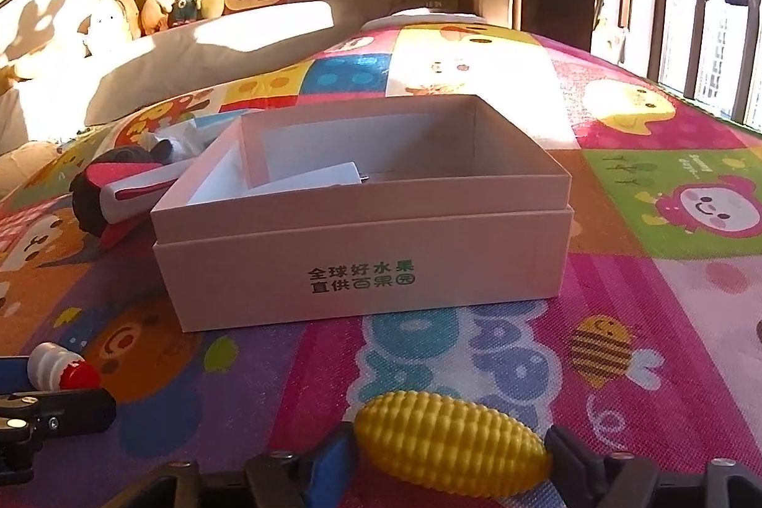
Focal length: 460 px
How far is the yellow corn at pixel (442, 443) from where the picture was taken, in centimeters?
12.2 cm

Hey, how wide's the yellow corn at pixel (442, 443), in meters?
0.026 m

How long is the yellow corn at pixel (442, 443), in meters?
0.057 m

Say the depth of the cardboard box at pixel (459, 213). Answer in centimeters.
20.0 cm

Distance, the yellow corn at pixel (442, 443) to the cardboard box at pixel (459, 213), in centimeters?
11.2 cm

